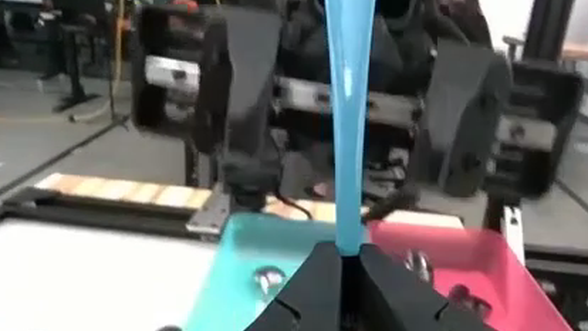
Estimate the camera's range to point [64, 74]. Measure in meters. Roughly is fine. The distance from the camera to point [64, 74] is 5.0 m.
depth from camera for point [570, 233]
Measure in meters. Roughly is fine. Point [570, 233] lies at roughly 2.6 m from the camera.
Could you check if point [254, 50] is closer to the camera than 0.4 m? (Y/N) Y.
